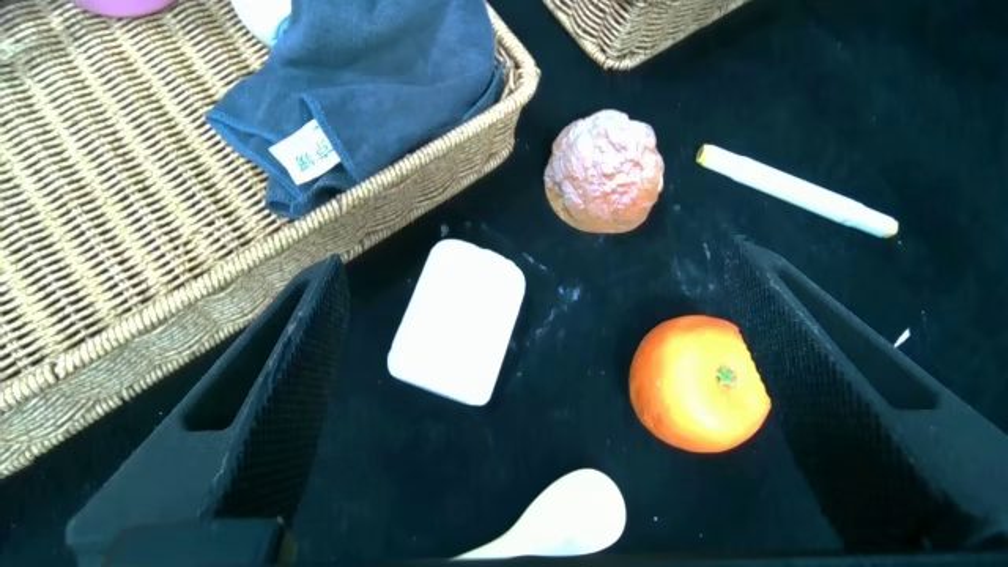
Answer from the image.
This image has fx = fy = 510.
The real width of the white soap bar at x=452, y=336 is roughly 6 centimetres.
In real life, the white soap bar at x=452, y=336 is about 8 centimetres long.
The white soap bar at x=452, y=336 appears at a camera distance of 28 centimetres.
